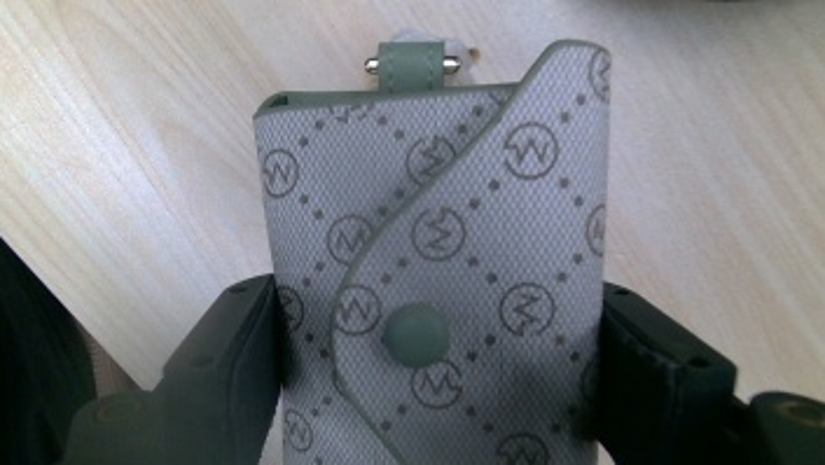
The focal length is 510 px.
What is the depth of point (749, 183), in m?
0.140
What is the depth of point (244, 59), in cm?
14.2
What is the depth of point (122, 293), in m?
0.170
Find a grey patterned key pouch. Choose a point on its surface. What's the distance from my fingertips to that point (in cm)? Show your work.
Where the fingertips would meet: pixel (418, 309), depth ≈ 11.2 cm
Grey patterned key pouch: pixel (435, 183), depth ≈ 7.2 cm
Ahead = object depth − fingertip depth = 7.2 − 11.2 = -4.0 cm
Right of the fingertips ≈ -0.1 cm
Down from the fingertips ≈ -2.0 cm
Distance = √(ahead² + right² + down²) = √((-4.0)² + (-0.1)² + (-2.0)²) = 4.5 cm
